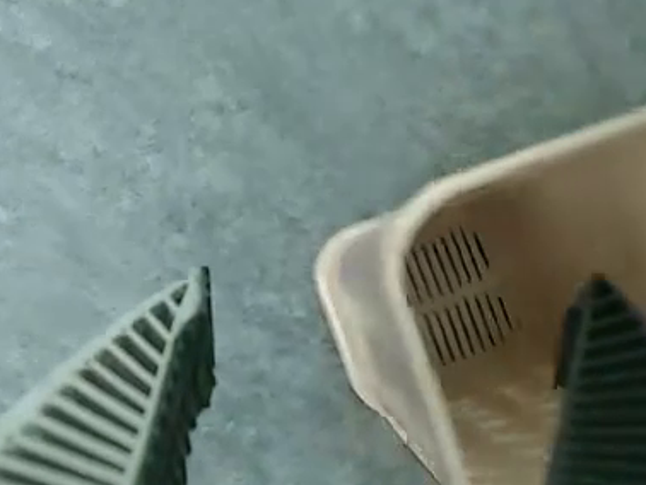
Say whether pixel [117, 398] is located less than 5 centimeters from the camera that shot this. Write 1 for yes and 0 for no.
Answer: 0
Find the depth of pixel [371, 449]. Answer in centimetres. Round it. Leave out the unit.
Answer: 29
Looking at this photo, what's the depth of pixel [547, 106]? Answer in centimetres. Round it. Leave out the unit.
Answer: 29
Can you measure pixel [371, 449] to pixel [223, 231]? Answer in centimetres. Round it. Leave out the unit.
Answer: 10
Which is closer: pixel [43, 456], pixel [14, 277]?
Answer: pixel [43, 456]
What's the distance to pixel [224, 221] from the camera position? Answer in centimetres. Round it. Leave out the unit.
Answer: 28
